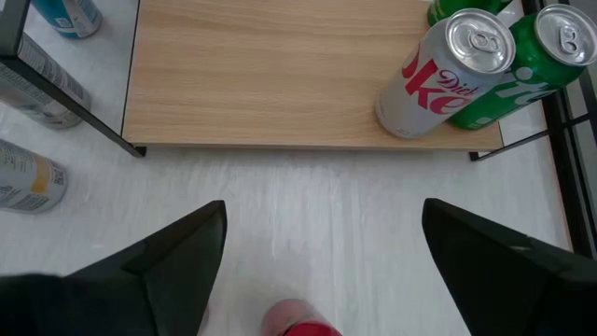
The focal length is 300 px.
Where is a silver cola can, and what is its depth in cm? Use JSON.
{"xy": [459, 61], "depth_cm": 20.8}
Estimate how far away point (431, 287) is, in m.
0.325
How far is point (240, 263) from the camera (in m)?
0.305
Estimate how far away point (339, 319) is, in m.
0.303
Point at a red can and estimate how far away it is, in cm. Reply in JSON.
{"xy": [293, 318], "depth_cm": 22.3}
